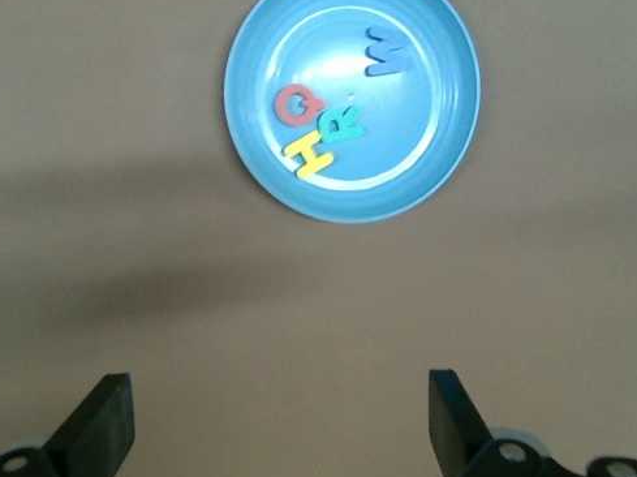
> how far is the blue plate at column 354, row 78 off the gripper centerline, left or right? (in millimeters)
Right by 44 mm.
> In the wrist-mounted camera's picture, how far above or below the tool's aim does the blue plate at column 354, row 78 appear? (in millimeters)
Up by 123 mm.
> How far forward, along the gripper's axis, is the blue plate at column 354, row 78 from the tips of the jaws? (in millimeters)
About 248 mm.
